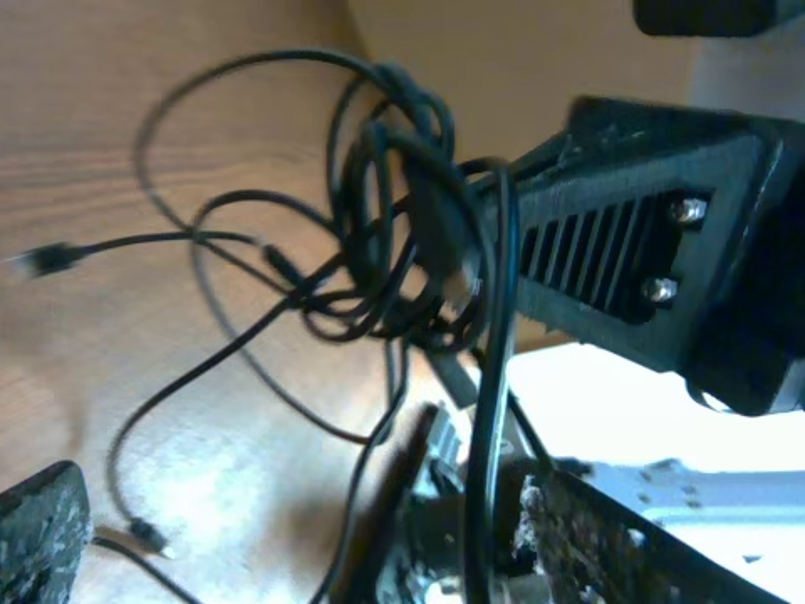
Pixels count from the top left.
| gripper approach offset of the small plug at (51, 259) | 0.193 meters |
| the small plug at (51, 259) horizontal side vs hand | Left |
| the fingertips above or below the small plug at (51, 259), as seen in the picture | Below |
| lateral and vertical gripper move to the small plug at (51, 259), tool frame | 0.142 meters left and 0.032 meters down |
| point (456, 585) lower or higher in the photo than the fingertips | Lower |
